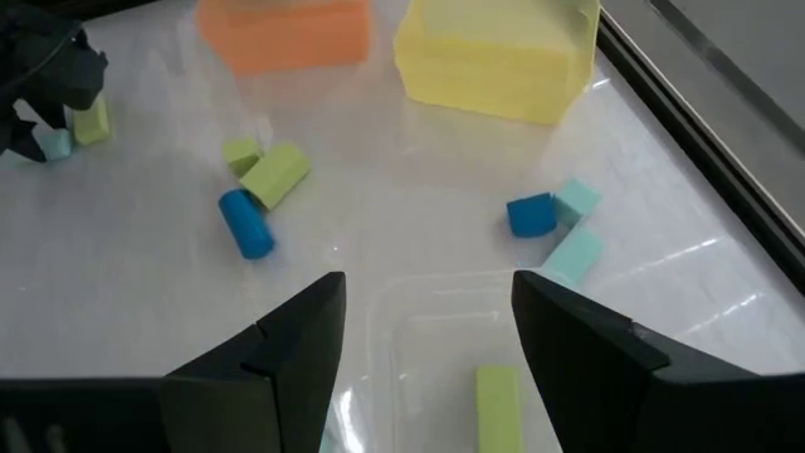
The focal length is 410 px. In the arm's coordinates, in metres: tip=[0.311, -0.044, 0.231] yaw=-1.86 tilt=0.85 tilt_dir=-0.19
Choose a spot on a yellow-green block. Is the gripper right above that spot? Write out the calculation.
Yellow-green block: pixel (498, 402)
Going straight down, the gripper lands at: (446, 389)
Offset right in the picture ≈ 0.036 m
Offset up in the picture ≈ -0.012 m
Picture right, in the arm's axes = (cos(yaw), sin(yaw)) = (cos(-1.86), sin(-1.86)) = (-0.285, -0.958)
Picture up, in the arm's axes = (-sin(yaw), cos(yaw)) = (0.958, -0.285)
Move = offset right × picture right + offset up × picture up = 0.036 × (-0.285, -0.958) + (-0.012) × (0.958, -0.285) = (-0.022, -0.031) m
Goal = tip + move = (0.311, -0.044) + (-0.022, -0.031) = (0.289, -0.075) m
Length of the move = √((-0.022)² + (-0.031)²) = 0.038 m
Lined up (within 0.02 m)? 0.038 ≥ 0.02, so no
